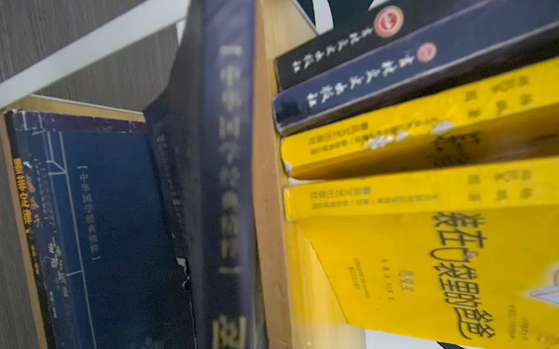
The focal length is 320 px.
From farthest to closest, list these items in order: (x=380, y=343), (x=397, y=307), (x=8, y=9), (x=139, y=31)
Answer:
1. (x=380, y=343)
2. (x=8, y=9)
3. (x=397, y=307)
4. (x=139, y=31)

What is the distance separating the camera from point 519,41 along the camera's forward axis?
97mm

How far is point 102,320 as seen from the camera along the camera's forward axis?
6.35 inches

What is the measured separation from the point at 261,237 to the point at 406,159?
0.057m

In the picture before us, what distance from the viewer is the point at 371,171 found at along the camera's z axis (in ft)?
0.400

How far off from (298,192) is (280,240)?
18mm

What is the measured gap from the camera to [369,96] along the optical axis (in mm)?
109

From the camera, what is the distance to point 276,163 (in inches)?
4.75

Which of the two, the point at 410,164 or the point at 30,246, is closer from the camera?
the point at 410,164

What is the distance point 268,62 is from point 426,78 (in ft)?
0.170

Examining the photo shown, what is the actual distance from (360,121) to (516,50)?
1.65 inches

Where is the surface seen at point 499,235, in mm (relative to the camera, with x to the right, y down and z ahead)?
(79, 22, 124)

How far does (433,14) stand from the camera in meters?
0.108

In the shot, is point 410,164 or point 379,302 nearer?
point 410,164

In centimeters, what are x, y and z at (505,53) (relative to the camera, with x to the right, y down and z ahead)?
(6.0, -3.0, 9.9)

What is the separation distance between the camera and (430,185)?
0.107 meters

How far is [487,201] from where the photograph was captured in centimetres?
10.3

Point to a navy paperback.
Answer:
[231, 187]
